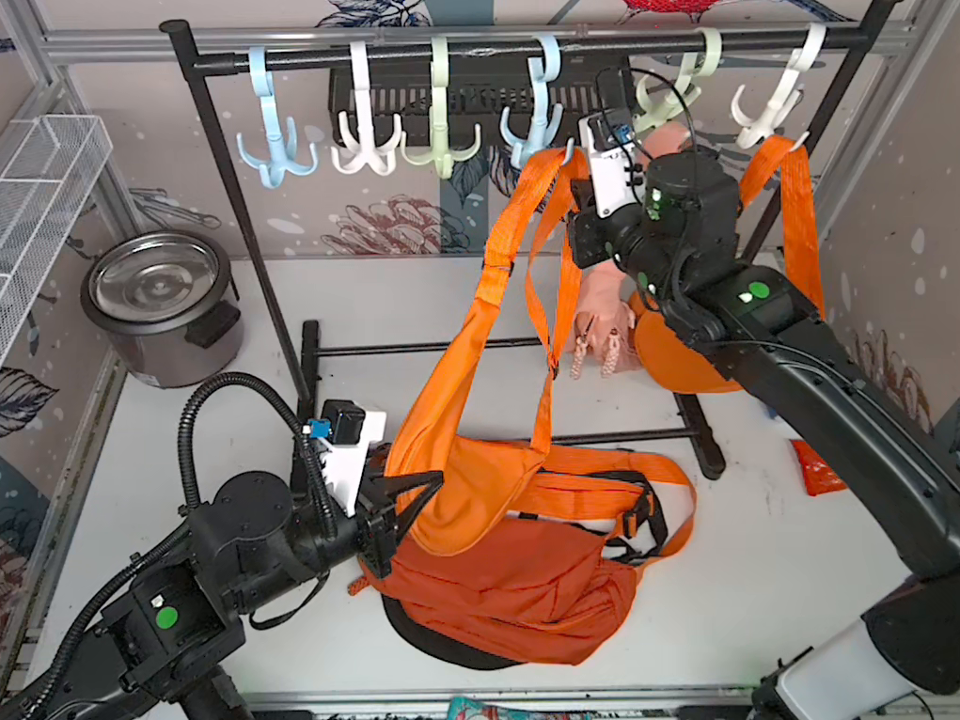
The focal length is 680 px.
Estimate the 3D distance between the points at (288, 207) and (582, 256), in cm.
67.8
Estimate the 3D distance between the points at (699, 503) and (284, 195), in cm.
81.5
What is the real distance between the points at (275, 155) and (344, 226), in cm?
56.6
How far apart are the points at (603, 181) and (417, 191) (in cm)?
59.5
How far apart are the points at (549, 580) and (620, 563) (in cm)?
10.6
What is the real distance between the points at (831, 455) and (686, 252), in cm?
17.7
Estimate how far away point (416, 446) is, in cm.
61.5
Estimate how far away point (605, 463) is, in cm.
96.3
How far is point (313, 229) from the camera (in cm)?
124.3
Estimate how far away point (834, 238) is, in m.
1.19
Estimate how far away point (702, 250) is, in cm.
52.7
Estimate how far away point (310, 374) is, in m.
1.05
